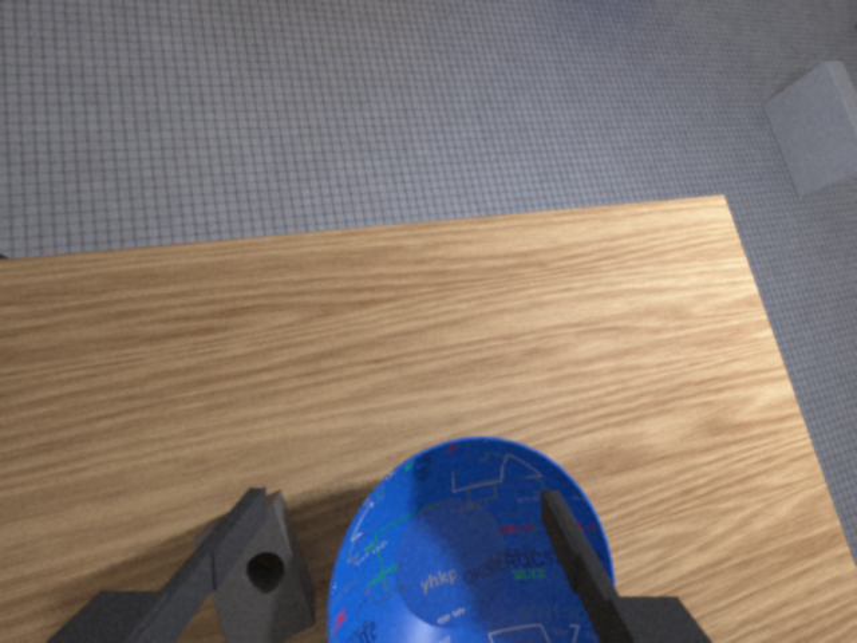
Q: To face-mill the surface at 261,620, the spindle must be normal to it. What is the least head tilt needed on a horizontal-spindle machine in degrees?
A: 90 deg
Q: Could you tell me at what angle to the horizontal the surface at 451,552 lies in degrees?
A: 0 deg
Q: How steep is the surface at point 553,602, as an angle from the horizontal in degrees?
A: 47 deg
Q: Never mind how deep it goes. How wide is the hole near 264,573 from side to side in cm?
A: 2 centimetres
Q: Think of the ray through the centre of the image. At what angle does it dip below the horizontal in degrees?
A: 71 deg
